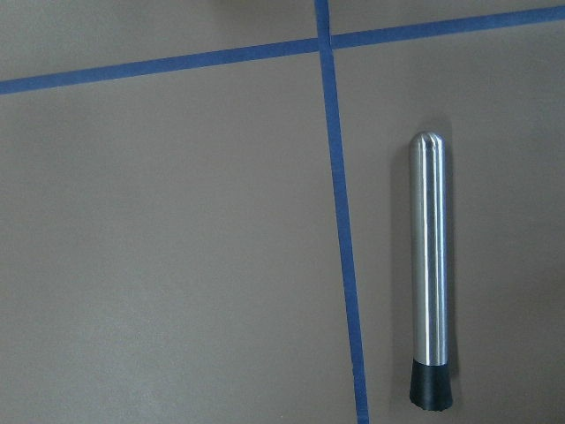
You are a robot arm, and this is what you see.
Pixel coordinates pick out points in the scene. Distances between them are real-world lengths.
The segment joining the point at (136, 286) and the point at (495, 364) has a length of 297 mm.
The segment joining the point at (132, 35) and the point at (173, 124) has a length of 70 mm.
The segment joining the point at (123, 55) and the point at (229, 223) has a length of 149 mm.
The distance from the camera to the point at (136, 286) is 333 mm.
